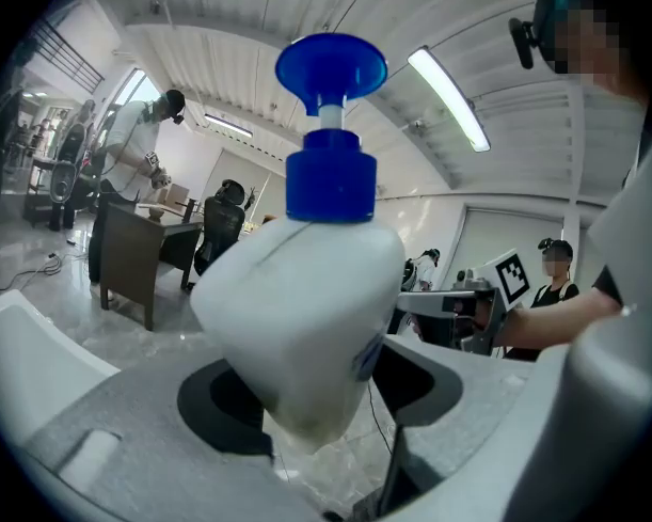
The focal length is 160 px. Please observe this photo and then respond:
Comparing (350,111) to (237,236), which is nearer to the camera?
(237,236)

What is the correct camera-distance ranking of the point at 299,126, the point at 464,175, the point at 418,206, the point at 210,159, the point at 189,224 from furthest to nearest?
the point at 210,159, the point at 418,206, the point at 299,126, the point at 464,175, the point at 189,224

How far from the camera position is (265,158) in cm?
422.3

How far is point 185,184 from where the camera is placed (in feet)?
11.60

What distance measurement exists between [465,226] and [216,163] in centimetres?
630.4

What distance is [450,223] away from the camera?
7.429 ft

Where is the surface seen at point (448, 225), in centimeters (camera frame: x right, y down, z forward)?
(206.5, -58.6, 228.9)

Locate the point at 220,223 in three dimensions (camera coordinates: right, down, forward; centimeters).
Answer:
(-86.3, -30.2, 116.3)

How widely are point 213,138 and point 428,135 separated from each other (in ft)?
17.70

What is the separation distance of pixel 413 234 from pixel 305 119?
2917 millimetres

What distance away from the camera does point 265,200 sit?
4623 mm

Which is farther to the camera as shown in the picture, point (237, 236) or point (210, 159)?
point (210, 159)

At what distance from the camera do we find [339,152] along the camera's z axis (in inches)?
2.01

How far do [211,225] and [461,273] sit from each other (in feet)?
5.13

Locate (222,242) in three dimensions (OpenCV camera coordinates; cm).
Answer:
(-86.1, -14.8, 120.5)

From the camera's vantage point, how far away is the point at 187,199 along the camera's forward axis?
3.63 m

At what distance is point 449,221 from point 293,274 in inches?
123.62

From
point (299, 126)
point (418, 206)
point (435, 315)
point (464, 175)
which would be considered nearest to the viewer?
point (435, 315)

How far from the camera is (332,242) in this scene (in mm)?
57

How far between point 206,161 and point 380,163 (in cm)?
474.6

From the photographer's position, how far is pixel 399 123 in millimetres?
1535

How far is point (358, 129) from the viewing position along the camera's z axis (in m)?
2.09

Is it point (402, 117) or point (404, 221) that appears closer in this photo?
point (402, 117)
